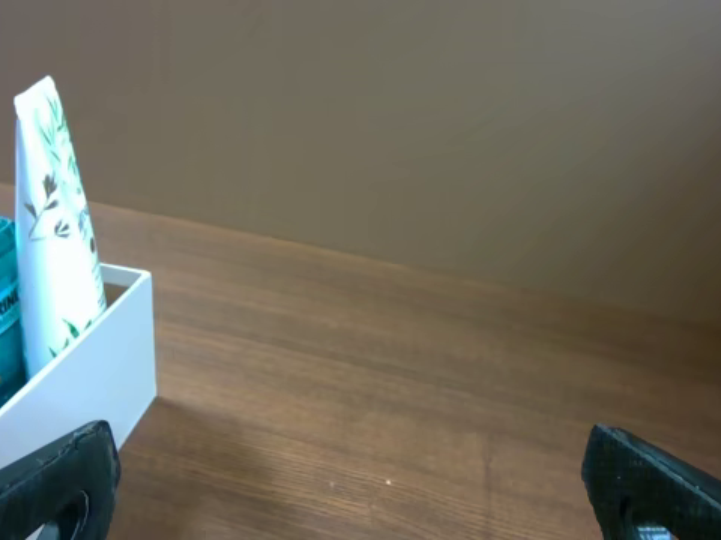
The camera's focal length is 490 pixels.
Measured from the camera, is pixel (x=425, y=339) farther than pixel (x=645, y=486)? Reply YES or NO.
YES
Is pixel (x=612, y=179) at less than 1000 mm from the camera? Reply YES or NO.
YES
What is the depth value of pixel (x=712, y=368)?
518 mm
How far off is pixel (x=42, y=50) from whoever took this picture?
580 mm
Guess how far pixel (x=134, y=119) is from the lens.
601 mm
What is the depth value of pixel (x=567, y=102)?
523 mm
